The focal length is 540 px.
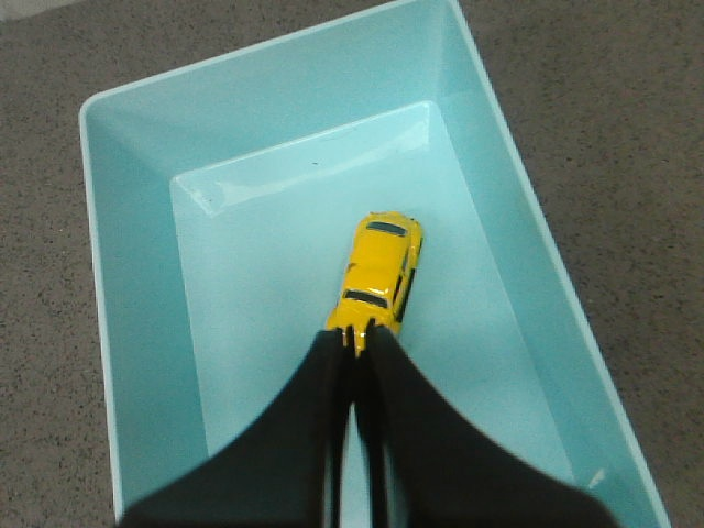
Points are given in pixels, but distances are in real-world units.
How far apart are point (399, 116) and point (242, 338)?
0.667 ft

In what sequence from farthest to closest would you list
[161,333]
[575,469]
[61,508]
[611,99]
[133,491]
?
[611,99] → [61,508] → [161,333] → [575,469] → [133,491]

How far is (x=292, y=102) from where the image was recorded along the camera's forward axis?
0.38 meters

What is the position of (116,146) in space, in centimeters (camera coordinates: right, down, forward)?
(-15.2, -6.0, 34.9)

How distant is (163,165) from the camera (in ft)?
1.32

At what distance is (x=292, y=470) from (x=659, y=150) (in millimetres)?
397

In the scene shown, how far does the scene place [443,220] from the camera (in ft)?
1.26

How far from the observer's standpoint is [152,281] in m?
0.34

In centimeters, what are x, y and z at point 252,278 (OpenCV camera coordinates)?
(-7.3, 2.8, 39.1)

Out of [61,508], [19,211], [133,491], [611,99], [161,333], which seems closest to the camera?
[133,491]

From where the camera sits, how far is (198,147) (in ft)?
1.31

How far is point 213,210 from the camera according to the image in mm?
412

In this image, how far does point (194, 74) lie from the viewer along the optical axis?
0.33m

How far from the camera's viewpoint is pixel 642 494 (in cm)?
23.1

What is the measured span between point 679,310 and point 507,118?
17.5 centimetres

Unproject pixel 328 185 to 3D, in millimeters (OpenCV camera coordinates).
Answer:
(-19, -41, 406)

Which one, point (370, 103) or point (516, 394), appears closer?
point (516, 394)

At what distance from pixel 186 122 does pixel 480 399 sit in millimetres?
267

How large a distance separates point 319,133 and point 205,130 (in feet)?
0.29

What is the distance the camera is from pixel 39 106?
18.63 inches

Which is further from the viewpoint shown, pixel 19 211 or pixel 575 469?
pixel 19 211

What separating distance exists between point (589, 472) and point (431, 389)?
253mm

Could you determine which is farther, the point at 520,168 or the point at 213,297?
the point at 213,297
